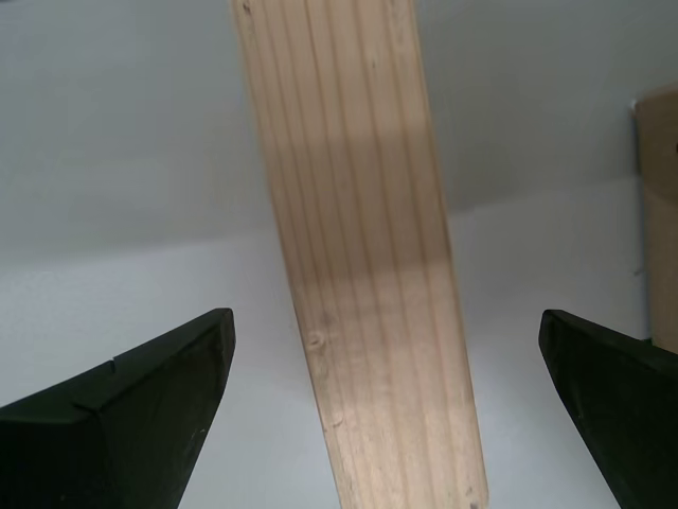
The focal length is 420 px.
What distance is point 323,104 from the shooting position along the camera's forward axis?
0.268 ft

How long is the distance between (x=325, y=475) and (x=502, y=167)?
0.133m

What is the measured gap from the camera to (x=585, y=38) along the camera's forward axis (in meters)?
0.146

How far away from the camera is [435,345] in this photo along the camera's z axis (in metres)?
0.092

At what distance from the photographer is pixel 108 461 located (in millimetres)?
60

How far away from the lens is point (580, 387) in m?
0.090

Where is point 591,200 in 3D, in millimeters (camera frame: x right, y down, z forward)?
(93, -22, 156)

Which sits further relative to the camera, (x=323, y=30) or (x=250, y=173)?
(x=250, y=173)

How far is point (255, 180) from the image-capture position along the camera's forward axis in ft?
0.459

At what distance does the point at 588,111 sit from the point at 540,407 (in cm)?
11.5

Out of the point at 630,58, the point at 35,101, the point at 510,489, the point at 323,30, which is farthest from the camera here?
the point at 510,489

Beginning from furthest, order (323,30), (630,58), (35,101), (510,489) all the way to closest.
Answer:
(510,489)
(630,58)
(35,101)
(323,30)

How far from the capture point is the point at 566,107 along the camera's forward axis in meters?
0.149

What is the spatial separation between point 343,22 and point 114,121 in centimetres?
8.9

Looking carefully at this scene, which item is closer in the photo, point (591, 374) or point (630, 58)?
point (591, 374)

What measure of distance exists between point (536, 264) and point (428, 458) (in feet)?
0.303

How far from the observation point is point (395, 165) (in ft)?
0.276

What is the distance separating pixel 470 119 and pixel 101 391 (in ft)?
0.442

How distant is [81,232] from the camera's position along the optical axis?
135 mm

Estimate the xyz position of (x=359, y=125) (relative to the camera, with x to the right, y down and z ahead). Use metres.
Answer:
(0.003, -0.026, 0.082)

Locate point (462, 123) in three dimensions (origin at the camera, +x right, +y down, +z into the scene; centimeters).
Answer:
(4.1, -4.8, 14.6)

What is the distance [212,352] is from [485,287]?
10.5cm
